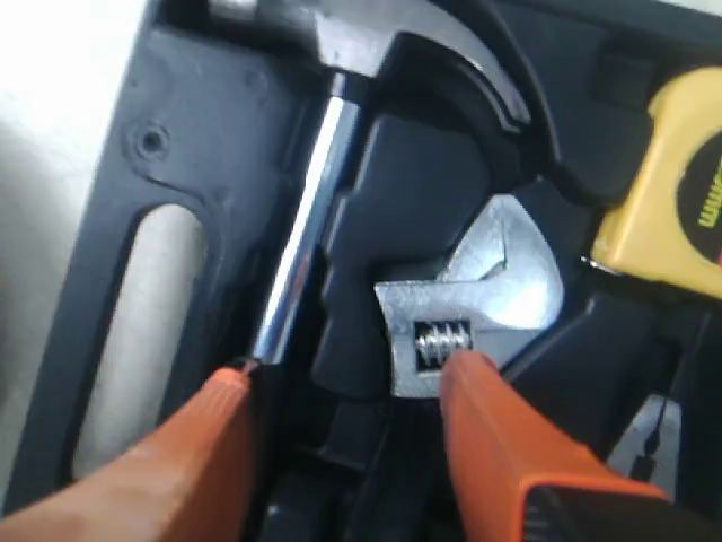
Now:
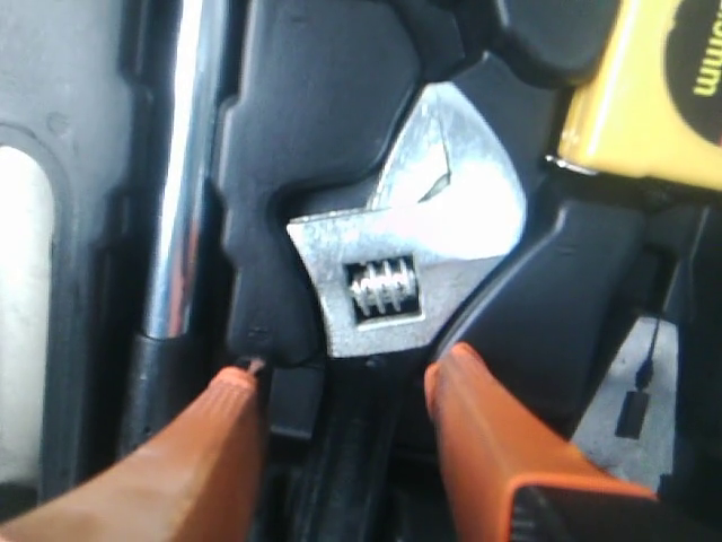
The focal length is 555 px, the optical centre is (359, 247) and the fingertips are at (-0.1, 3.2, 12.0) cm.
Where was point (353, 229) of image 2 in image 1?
[426, 295]
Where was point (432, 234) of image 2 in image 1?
[488, 305]
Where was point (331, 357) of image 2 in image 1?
[392, 396]
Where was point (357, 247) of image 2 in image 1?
[427, 309]
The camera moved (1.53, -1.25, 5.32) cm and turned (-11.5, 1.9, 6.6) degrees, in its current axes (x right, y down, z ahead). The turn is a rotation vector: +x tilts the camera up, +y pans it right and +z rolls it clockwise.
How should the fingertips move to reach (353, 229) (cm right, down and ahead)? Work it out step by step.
In image 1: (426, 295)
Lens distortion: small
With the camera's turn undone = (426, 295) rotated by (11.5, -1.9, -6.6) degrees = (406, 176)
Disparity in x = 406 - 353 = 53 px
Pixels from centre = 406 - 359 = 47 px
Depth = (focal length · move right - pixels from centre · move ahead) / disparity = (555 · 1.53 - 47 · 5.32) / 53 = (849.15 - 250.04) / 53 = 599.11 / 53 = 11.3 cm
Right of the camera = (x - centre x) · depth / focal length = (353 - 359) · 11.3 / 555 = -0.1 cm
Down from the camera = (y - centre y) · depth / focal length = (229 - 247) · 11.3 / 555 = -0.4 cm
Offset = (right, down, depth) - fingertips = (-0.1, -0.4, 11.3) - (-0.1, 3.2, 12.0) = (0.0, -3.6, -0.7) cm
Would the fingertips close on that exact spot? no
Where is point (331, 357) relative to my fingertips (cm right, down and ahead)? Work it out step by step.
In image 1: (392, 396)
Lens distortion: small
With the camera's turn undone = (392, 396) rotated by (11.5, -1.9, -6.6) degrees = (383, 278)
Disparity in y = 278 - 357 = -79 px
Pixels from centre = 278 - 247 = 31 px
Depth = (focal length · move down - pixels from centre · move ahead) / disparity = (555 · (-1.25) - 31 · 5.32) / (-79) = (-693.75 - 164.92) / (-79) = -858.67 / (-79) = 10.9 cm
Right of the camera = (x - centre x) · depth / focal length = (331 - 359) · 10.9 / 555 = -0.5 cm
Down from the camera = (y - centre y) · depth / focal length = (357 - 247) · 10.9 / 555 = 2.2 cm
Offset = (right, down, depth) - fingertips = (-0.5, 2.2, 10.9) - (-0.1, 3.2, 12.0) = (-0.4, -1.0, -1.1) cm
Would the fingertips close on that exact spot? maybe
